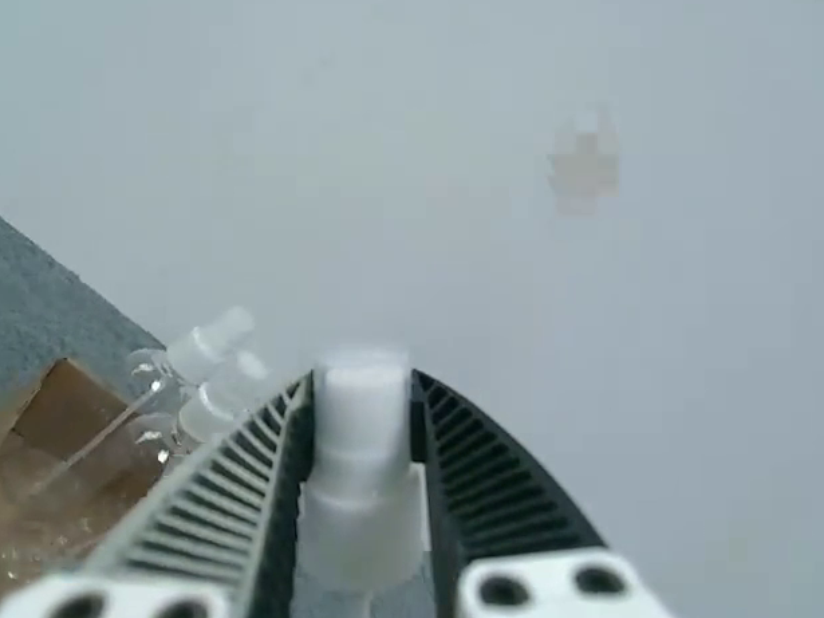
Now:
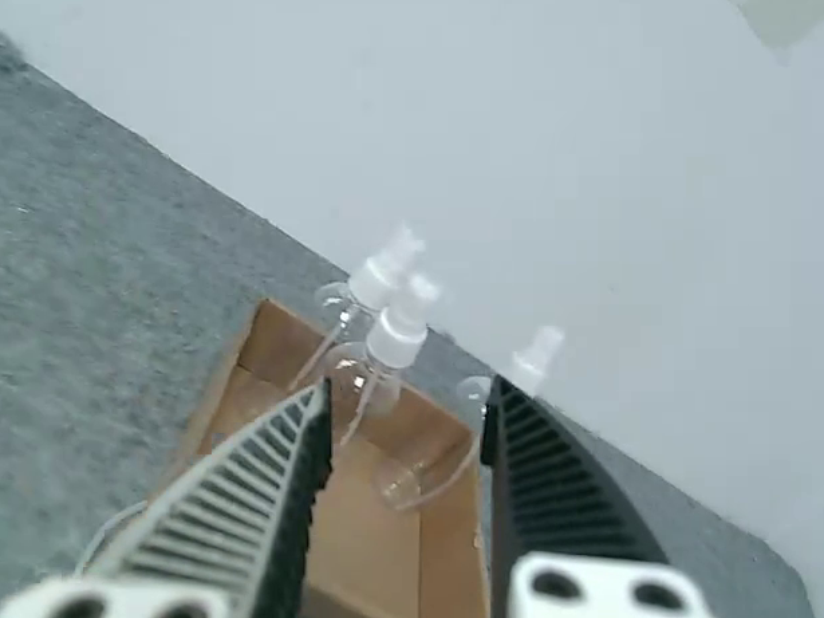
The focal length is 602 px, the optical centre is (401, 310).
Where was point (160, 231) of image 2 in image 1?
out of view
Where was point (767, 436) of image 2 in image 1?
hidden
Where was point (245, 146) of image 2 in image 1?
[69, 194]
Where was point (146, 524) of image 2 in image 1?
on the gripper
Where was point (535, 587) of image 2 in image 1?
on the gripper
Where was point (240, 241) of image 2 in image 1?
[38, 292]
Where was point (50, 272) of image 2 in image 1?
out of view
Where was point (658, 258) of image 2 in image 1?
hidden
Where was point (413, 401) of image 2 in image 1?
hidden
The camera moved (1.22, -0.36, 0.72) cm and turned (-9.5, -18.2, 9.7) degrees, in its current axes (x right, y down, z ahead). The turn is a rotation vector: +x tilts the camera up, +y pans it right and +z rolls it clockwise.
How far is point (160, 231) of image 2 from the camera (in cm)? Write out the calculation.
Same point in image 1: out of view, so can't triangulate
Estimated depth ~ 48.3 cm
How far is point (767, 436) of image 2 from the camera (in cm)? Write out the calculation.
Same point in image 1: hidden, so can't triangulate
Estimated depth ~ 74.1 cm
